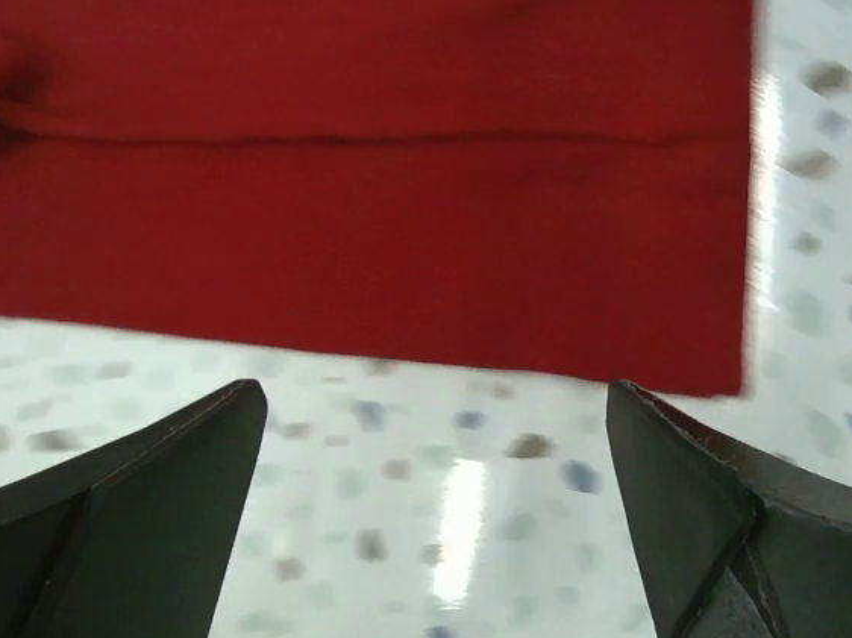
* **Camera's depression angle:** 74°
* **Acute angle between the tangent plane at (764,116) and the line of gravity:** 90°
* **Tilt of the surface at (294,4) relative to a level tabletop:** 4°
